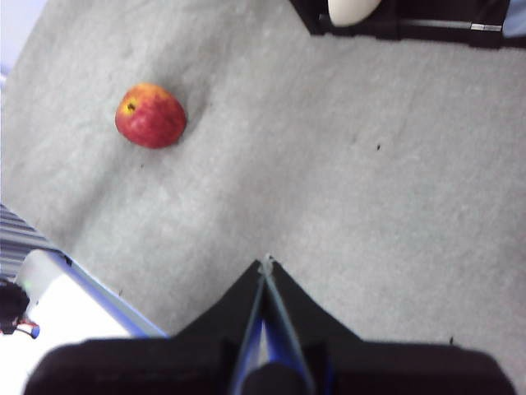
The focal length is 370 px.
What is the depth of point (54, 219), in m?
0.540
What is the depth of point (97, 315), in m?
0.452
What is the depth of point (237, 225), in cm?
38.4
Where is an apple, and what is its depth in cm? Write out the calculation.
Location: (150, 118)
Edges: (133, 142), (168, 92)
Span in the image = sqrt((168 - 133)**2 + (142 - 92)**2) = 61 px
Actual span ~ 7.0 cm
Depth = focal length * actual span / span in the image = 370 * 7.0 / 61 = 42.5 cm
